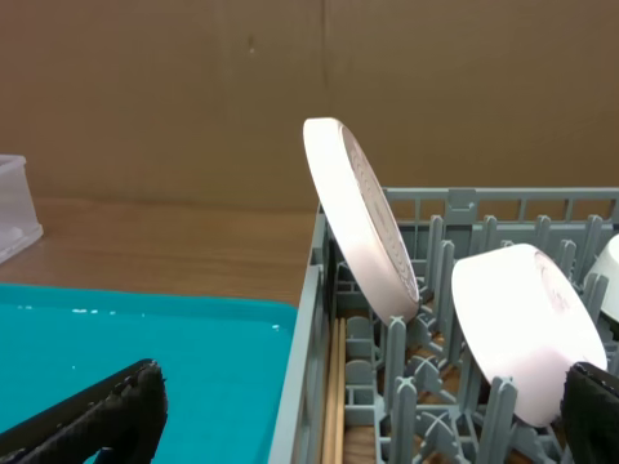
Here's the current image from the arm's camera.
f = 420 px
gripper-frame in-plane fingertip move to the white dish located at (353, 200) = left 0.01 metres, down 0.02 metres
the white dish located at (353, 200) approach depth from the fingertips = 0.17 metres
